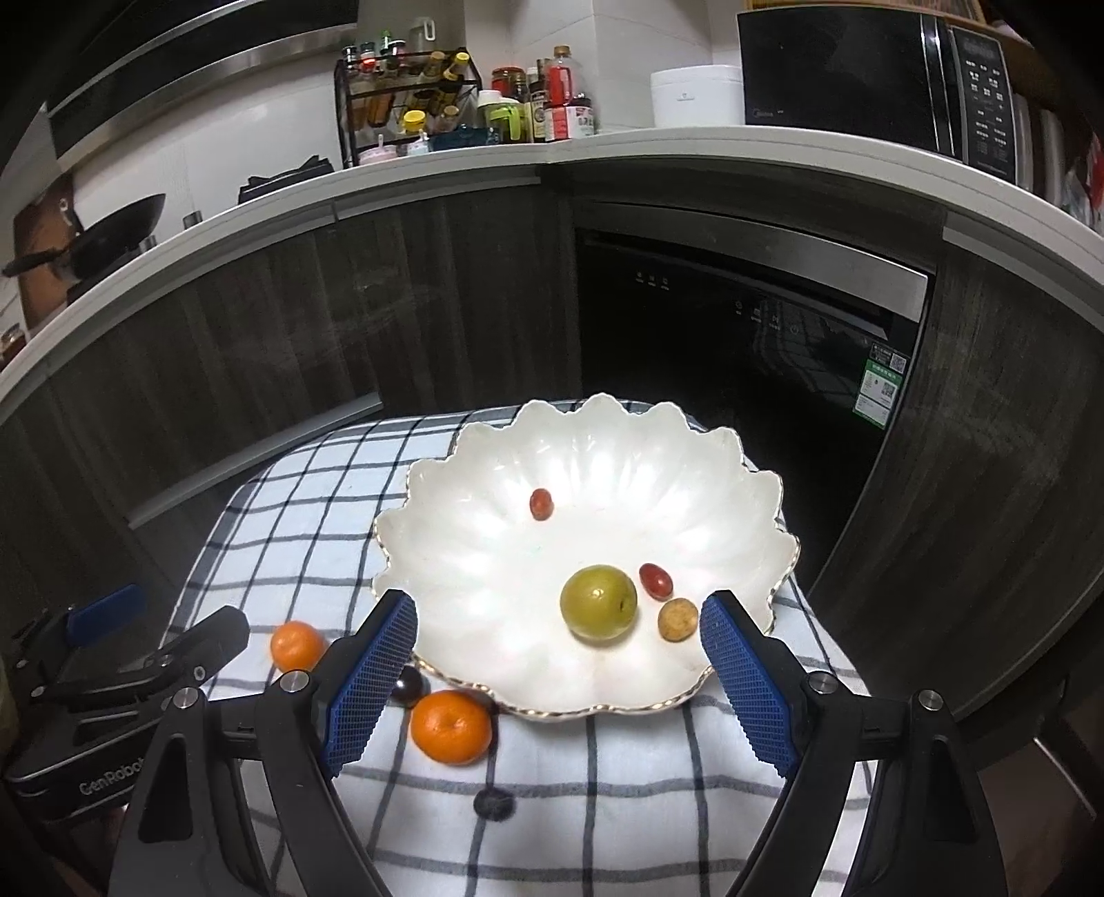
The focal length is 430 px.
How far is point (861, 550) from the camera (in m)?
0.432
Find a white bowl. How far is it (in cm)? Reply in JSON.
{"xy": [646, 487], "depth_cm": 36.3}
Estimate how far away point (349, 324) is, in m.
0.599
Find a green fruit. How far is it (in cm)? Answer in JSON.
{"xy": [599, 596], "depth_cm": 24.2}
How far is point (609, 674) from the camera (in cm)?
24.0
